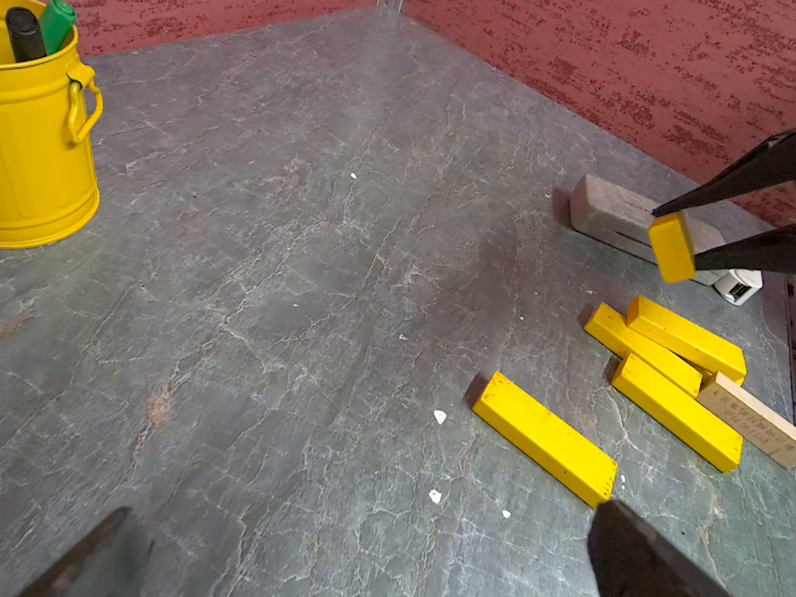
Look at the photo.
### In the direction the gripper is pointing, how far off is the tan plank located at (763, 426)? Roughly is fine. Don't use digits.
Eight inches.

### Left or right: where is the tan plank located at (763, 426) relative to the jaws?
Right.

